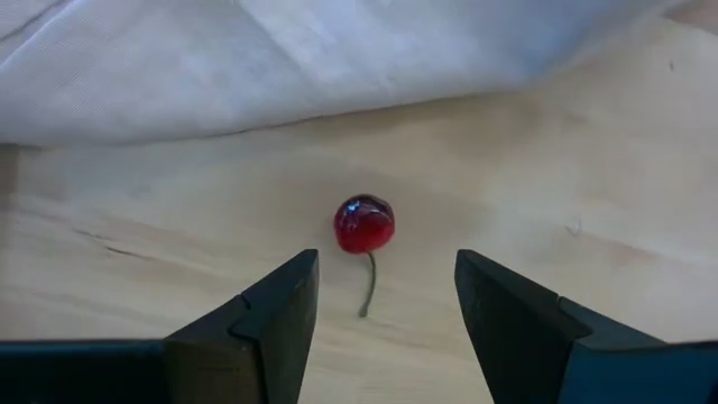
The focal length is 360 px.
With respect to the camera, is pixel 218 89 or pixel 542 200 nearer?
pixel 218 89

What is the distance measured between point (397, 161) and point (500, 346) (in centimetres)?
8.4

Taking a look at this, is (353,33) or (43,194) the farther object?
(43,194)

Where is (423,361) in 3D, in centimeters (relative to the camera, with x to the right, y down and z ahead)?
(2.8, 7.1, 16.4)

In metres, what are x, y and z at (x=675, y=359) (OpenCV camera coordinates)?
(0.037, 0.018, 0.042)

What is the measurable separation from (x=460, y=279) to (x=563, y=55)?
0.084m

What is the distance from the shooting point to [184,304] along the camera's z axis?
154 millimetres

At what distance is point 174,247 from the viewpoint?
149 millimetres

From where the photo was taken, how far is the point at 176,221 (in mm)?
147

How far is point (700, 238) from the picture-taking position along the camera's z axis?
159 mm

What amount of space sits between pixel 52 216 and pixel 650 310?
26.1cm

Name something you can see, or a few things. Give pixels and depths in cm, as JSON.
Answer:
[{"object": "red cherry", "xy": [364, 225], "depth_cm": 13.4}, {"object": "beige cloth", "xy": [336, 56], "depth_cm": 12.4}]

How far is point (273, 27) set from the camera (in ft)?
0.393

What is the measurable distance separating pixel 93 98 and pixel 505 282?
136 mm

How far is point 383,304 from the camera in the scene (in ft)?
0.518

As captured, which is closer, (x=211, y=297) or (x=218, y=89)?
(x=218, y=89)

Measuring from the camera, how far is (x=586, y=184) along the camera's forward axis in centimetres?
15.2

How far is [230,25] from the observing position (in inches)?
4.65
